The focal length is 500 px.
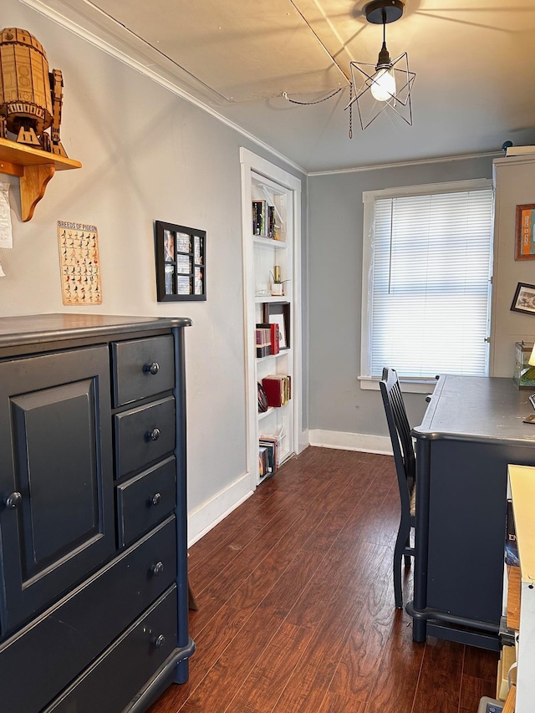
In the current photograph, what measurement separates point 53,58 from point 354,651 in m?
2.47

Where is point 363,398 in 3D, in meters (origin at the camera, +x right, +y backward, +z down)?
(0.83, -4.34, 0.36)

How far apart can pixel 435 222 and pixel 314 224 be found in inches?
39.3

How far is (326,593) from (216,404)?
120 cm

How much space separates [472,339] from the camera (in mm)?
3934

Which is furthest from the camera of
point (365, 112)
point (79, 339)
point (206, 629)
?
point (365, 112)

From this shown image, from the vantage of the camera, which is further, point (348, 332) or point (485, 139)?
point (348, 332)

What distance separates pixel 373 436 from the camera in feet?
14.2

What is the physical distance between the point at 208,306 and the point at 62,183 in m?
1.17

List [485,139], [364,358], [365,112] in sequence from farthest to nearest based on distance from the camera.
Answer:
[364,358]
[485,139]
[365,112]

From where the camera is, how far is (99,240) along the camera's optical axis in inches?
80.4

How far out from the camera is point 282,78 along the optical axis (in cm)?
232

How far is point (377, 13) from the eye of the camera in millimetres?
1783

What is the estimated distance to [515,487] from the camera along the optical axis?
4.28 ft

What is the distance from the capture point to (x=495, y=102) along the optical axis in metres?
2.74

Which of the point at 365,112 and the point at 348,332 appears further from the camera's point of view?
the point at 348,332

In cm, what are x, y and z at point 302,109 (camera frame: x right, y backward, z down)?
(19, -279, -138)

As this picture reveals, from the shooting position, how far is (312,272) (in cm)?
440

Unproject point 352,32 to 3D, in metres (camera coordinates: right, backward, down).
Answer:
(0.33, -1.96, -1.27)

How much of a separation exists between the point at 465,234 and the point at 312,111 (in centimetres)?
171

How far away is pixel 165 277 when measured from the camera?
2432mm

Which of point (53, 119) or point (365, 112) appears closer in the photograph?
point (53, 119)

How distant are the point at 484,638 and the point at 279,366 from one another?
2588mm
